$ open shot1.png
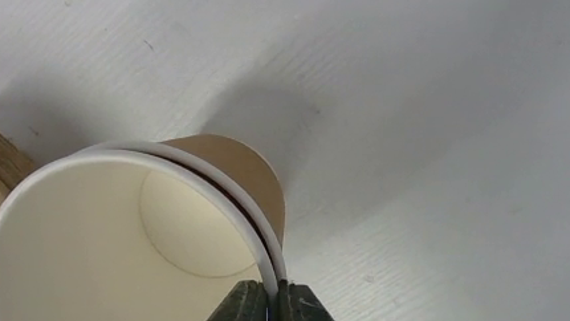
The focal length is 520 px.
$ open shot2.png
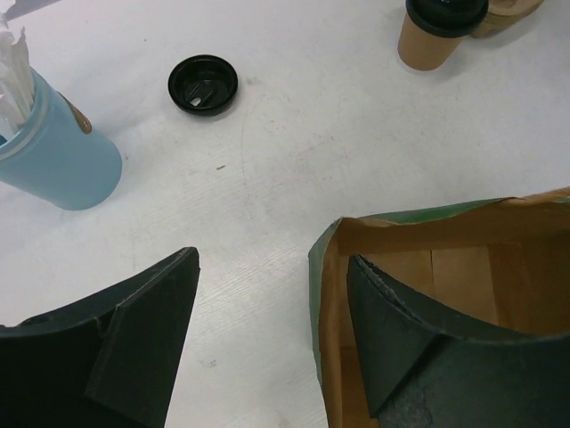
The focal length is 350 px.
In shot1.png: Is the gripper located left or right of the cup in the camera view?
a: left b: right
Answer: b
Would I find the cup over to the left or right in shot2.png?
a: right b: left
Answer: b
